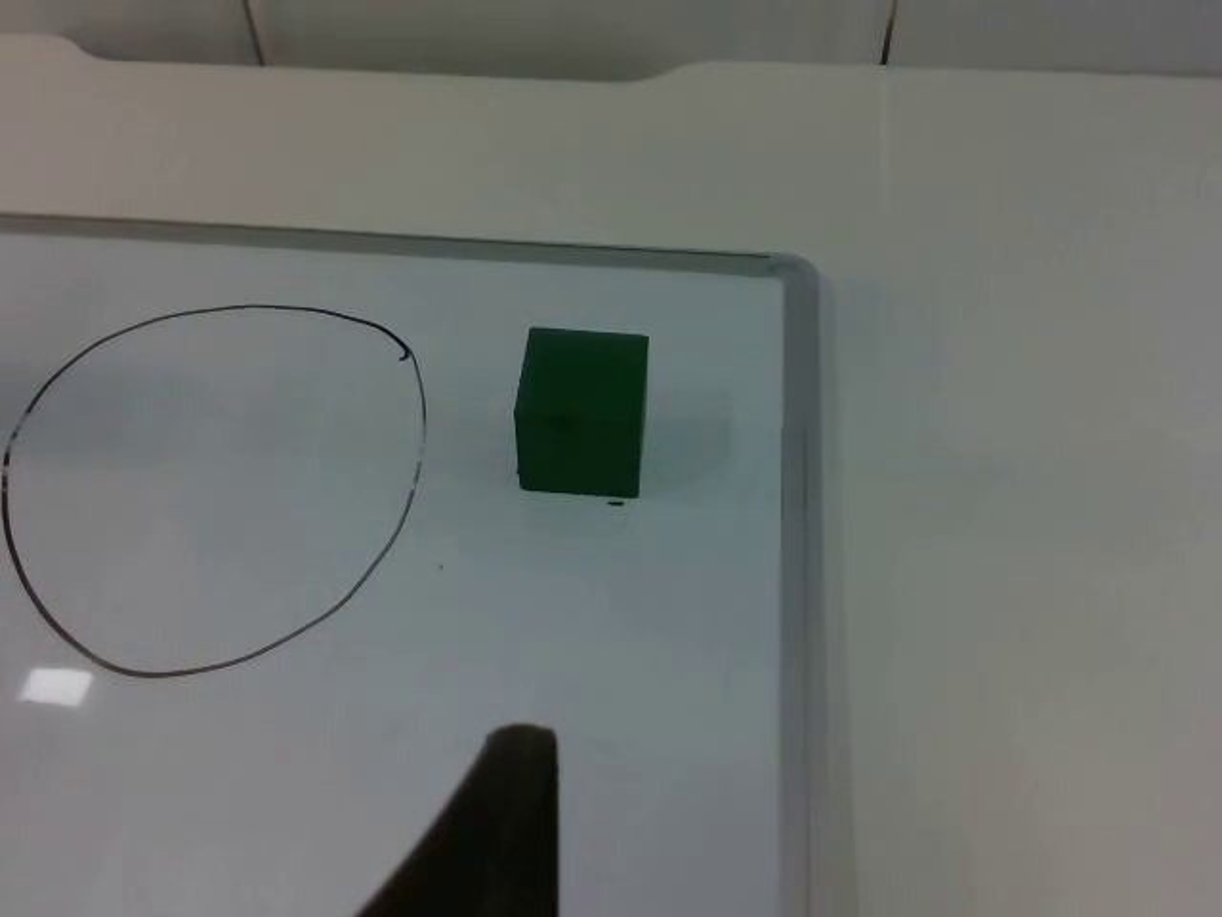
[INFO] the green cube located at (583, 409) width: 2.0 inches
[INFO] the green cube located at (583, 409) distance from viewpoint: 17.8 inches
